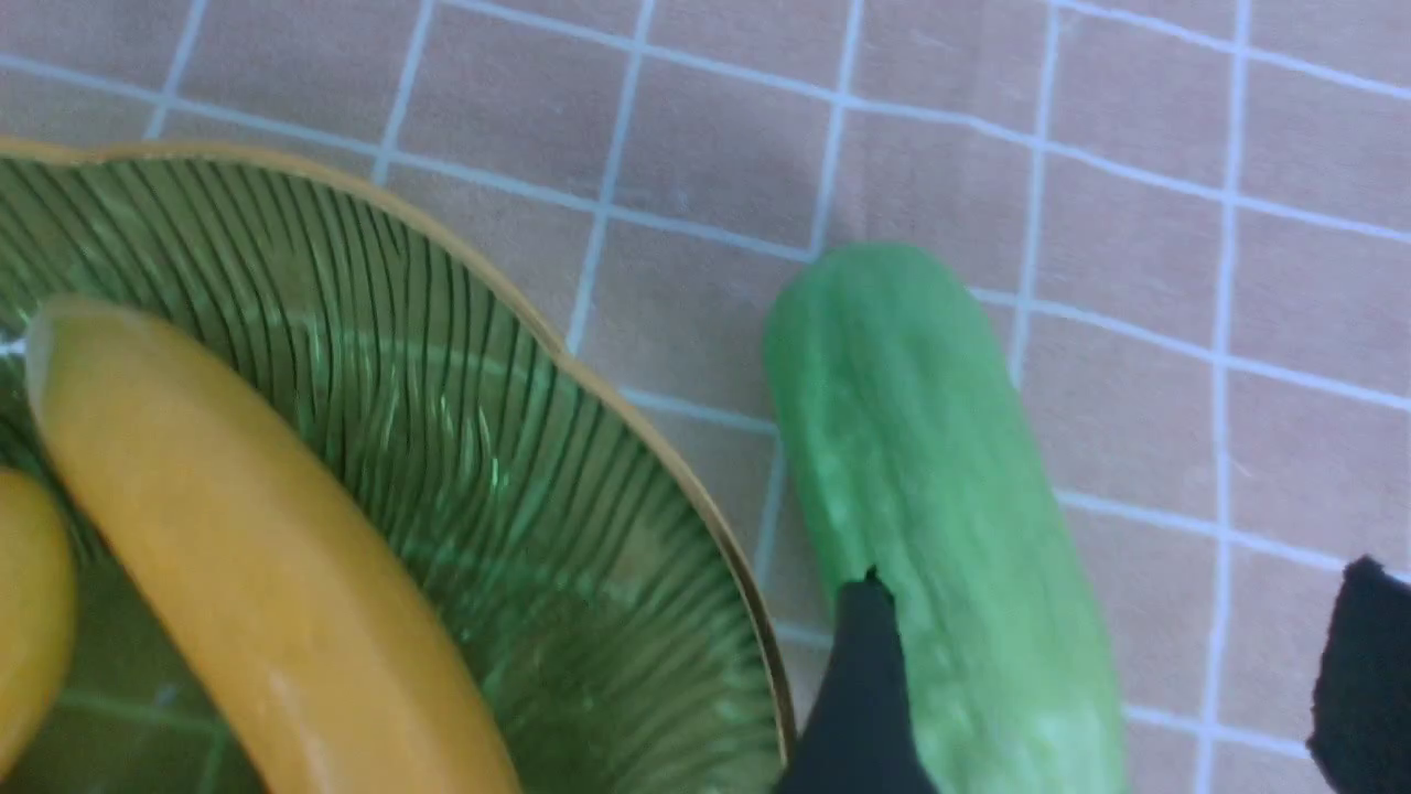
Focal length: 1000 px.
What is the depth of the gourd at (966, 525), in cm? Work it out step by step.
Physical size ≈ 4.4 cm
Edges: (824, 579), (1053, 494)
Size in the image = √((1053 - 824)² + (579 - 494)²) = 244 px
Depth = focal length × physical size / size in the image = 1000 × 4.4 / 244 = 18.0 cm
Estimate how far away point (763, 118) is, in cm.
23.0
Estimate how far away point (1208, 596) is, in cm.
21.4
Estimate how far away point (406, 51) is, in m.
0.226
